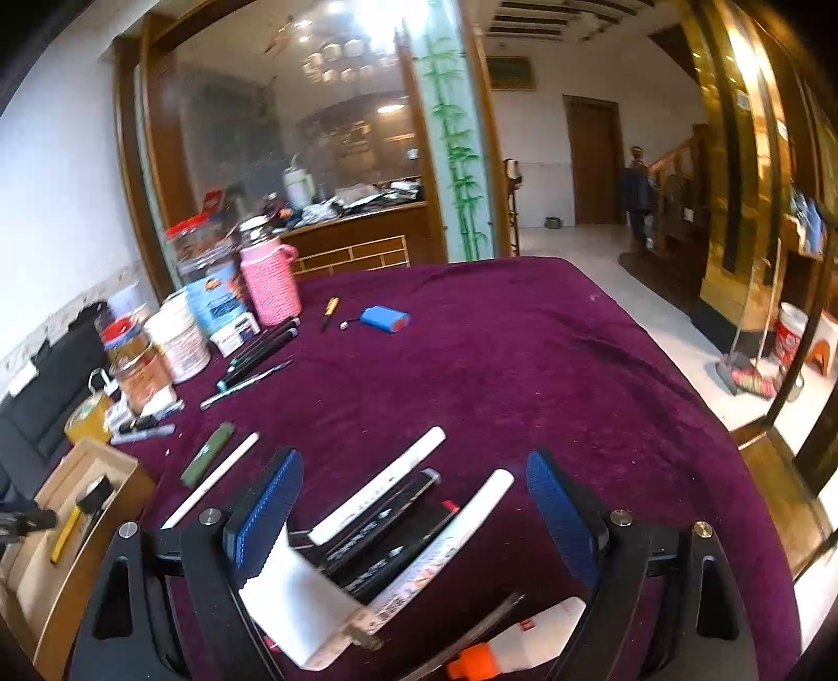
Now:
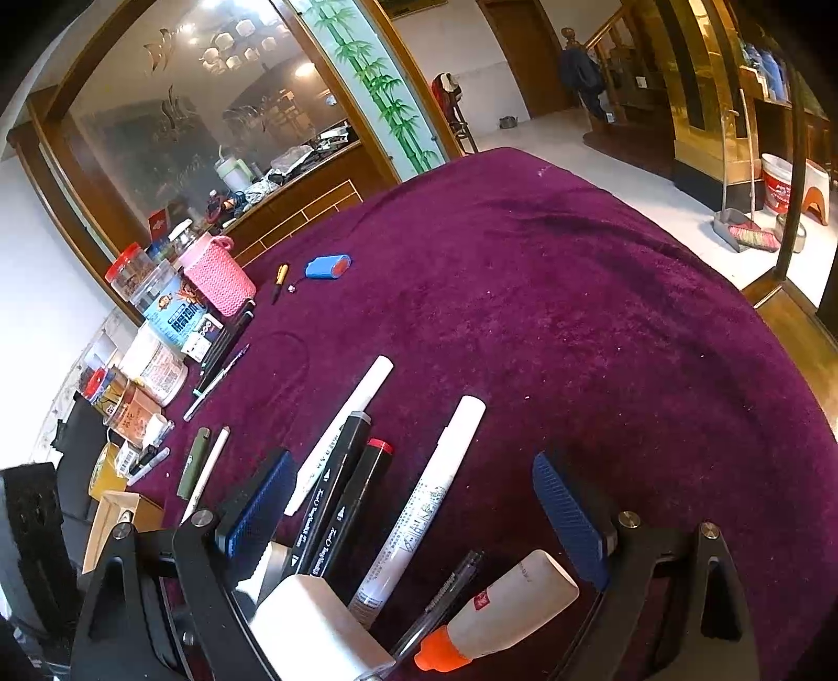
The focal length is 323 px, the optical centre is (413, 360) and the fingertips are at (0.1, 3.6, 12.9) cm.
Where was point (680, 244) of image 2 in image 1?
[693, 389]
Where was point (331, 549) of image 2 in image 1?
[378, 575]
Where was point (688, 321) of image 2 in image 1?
[687, 451]
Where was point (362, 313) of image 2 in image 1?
[419, 375]
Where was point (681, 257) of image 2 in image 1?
[691, 400]
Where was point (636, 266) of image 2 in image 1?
[656, 401]
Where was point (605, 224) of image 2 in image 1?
[641, 361]
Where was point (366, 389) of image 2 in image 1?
[421, 448]
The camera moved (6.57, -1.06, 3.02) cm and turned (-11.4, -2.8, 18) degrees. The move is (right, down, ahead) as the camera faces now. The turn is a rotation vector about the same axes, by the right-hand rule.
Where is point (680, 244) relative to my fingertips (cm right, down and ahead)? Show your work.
Same point in image 1: (693, 389)
Lens distortion: too large to triangulate
Depth by eye ≈ 17.1 cm
Right of the camera ≈ 20.3 cm
Down from the camera ≈ -8.9 cm
Offset = (right, down, depth) − fingertips = (20.3, -8.9, 17.1) − (0.1, 3.6, 12.9) = (20.2, -12.5, 4.2) cm
Between the fingers? no
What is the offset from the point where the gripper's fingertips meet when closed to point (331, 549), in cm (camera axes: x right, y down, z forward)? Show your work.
Same point in image 1: (378, 575)
Lens distortion: too large to triangulate
Depth by eye ≈ 14.2 cm
Right of the camera ≈ -4.2 cm
Down from the camera ≈ 9.8 cm
Offset = (right, down, depth) − fingertips = (-4.2, 9.8, 14.2) − (0.1, 3.6, 12.9) = (-4.3, 6.2, 1.3) cm
Between the fingers? no
